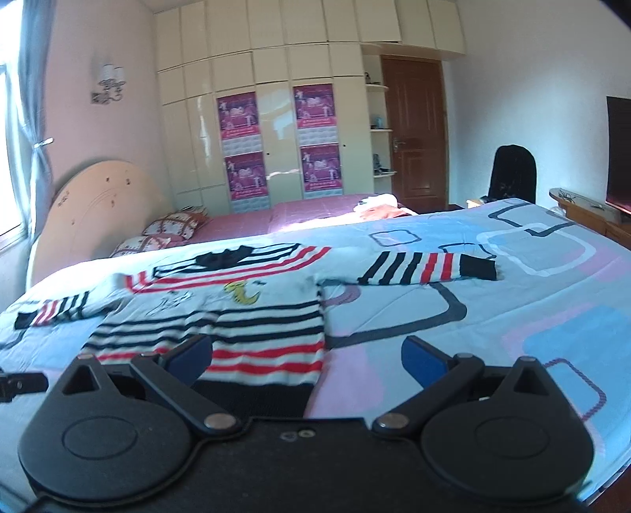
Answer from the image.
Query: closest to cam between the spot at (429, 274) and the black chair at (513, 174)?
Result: the spot at (429, 274)
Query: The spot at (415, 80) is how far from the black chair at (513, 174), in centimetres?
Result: 171.1 cm
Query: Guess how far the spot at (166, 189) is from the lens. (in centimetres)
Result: 260.7 cm
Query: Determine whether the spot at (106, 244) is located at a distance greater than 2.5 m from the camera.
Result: no
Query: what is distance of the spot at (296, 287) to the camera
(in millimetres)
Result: 527 mm
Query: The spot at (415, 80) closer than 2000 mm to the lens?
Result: no
